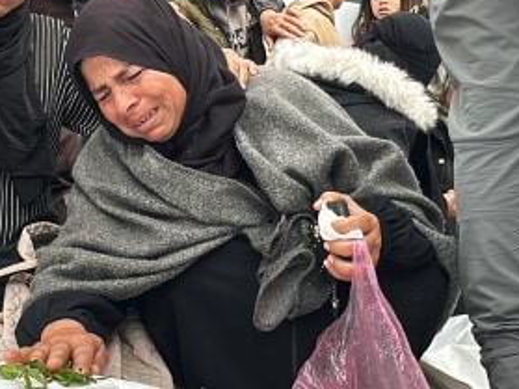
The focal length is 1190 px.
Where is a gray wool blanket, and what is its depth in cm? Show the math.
Position in the image: (211, 209)
Edge pixels: (43, 250), (412, 172)
Size in pixels = √((412 − 43)² + (250 − 172)²) = 377 px
Real size ≈ 57.0 cm
Depth = focal length × real size ÷ size in pixels = 1190 × 57.0 ÷ 377 = 179.9 cm
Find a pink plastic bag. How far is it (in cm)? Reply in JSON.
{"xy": [371, 388], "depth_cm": 149.8}
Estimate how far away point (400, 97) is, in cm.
212.8
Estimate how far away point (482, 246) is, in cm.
157.8
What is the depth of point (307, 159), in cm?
177.5
